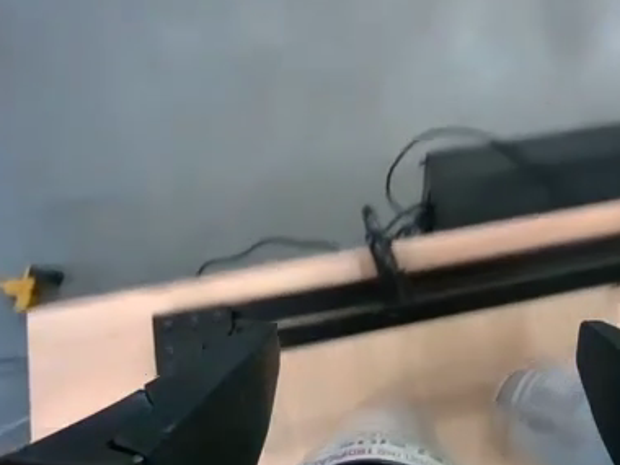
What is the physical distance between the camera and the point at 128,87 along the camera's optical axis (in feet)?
5.053

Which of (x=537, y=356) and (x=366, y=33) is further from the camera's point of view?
(x=366, y=33)

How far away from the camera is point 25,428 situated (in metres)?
1.351

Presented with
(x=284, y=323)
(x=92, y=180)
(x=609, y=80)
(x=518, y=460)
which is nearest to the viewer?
(x=518, y=460)

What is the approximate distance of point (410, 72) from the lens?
4.619 feet

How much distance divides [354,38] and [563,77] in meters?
0.570

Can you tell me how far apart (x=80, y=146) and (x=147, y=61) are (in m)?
0.294

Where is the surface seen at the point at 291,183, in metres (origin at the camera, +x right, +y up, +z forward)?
(-0.043, 0.125, 1.392)

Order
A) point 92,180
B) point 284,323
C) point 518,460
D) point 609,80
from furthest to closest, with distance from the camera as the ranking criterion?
point 92,180
point 609,80
point 284,323
point 518,460

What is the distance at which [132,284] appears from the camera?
140.1 cm

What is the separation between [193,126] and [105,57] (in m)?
0.339

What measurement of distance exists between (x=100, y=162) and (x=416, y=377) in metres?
1.406

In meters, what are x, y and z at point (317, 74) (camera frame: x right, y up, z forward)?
(0.025, 0.425, 1.452)

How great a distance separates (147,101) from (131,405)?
5.081ft

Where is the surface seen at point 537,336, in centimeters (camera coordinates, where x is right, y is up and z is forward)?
(11.3, -5.2, 24.8)

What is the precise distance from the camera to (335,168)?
138.0 centimetres

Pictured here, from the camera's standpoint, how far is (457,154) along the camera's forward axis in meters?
0.819

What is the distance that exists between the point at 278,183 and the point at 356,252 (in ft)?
3.277

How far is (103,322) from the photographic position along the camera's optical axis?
0.445 m

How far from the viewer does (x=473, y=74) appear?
4.512ft

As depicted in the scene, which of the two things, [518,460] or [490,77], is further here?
[490,77]

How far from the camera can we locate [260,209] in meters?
1.389
